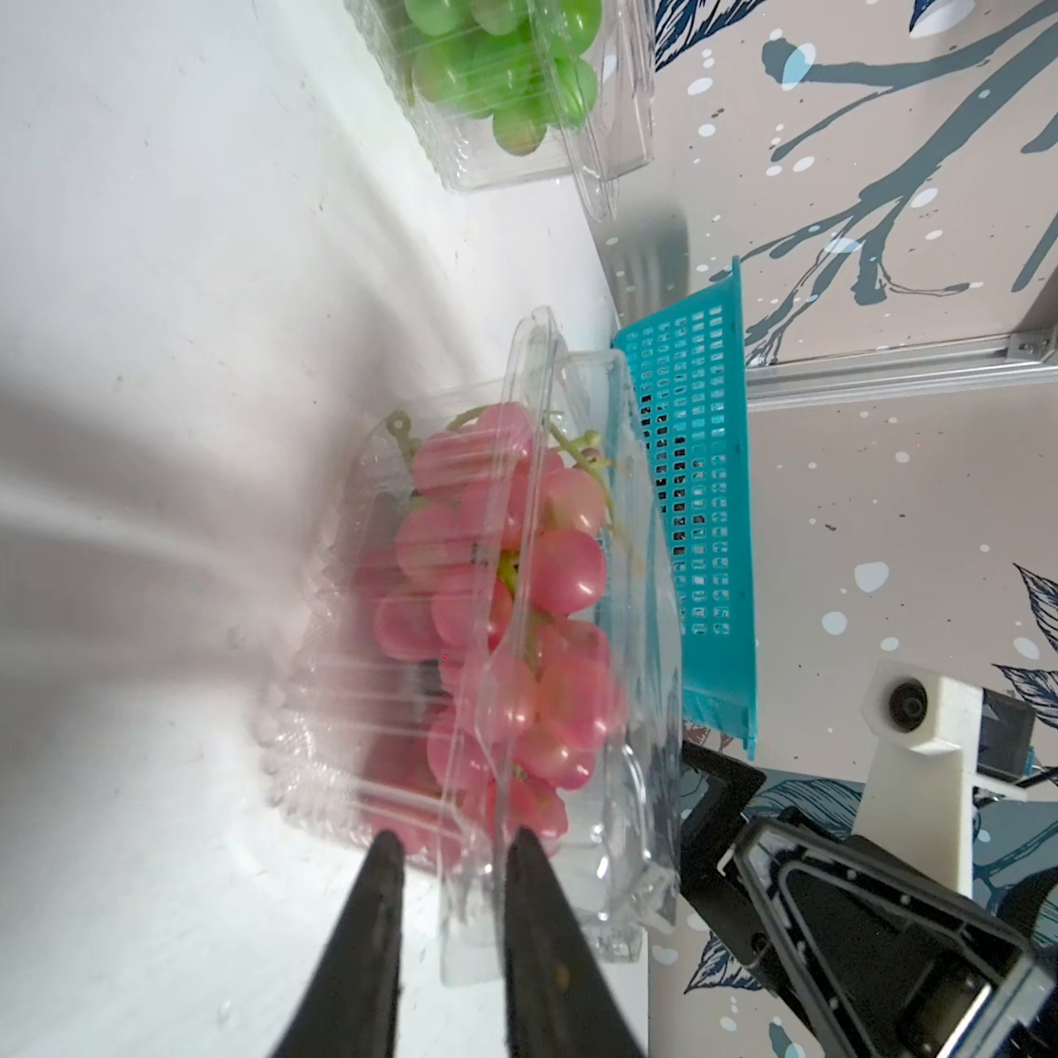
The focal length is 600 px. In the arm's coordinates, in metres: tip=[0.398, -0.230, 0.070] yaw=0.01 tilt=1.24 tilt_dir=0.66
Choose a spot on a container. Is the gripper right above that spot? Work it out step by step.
Container: pixel (522, 82)
Spot straight below the gripper: (199, 809)
Offset right in the image ≈ 0.063 m
Offset up in the image ≈ 0.183 m
Image right, in the arm's axes = (cos(yaw), sin(yaw)) = (cos(0.01), sin(0.01)) = (1.000, 0.010)
Image up, in the arm's axes = (-sin(yaw), cos(yaw)) = (-0.010, 1.000)
Move = offset right * image right + offset up * image up = 0.063 * (1.000, 0.010) + 0.183 * (-0.010, 1.000) = (0.061, 0.184) m
New position = tip + move = (0.398, -0.230) + (0.061, 0.184) = (0.459, -0.046) m
Distance to move = sqrt(0.061^2 + 0.184^2) = 0.194 m
Lined up (within 0.02 m)? 0.194 >= 0.02, so no
